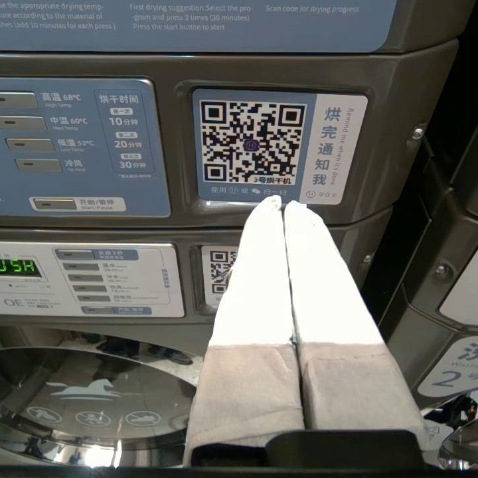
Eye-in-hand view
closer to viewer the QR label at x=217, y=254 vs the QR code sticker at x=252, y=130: The QR code sticker
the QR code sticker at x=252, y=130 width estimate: 61 millimeters
